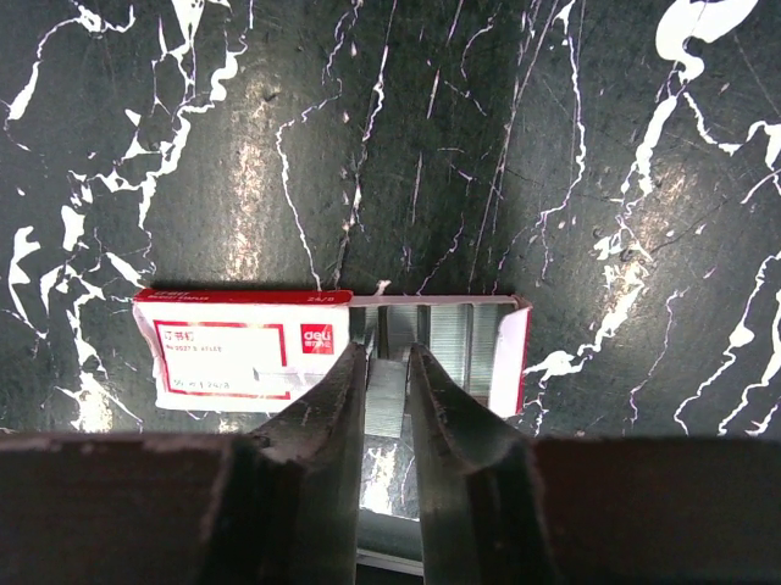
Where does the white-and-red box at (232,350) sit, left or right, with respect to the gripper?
left
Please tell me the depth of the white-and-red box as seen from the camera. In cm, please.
14.9 cm
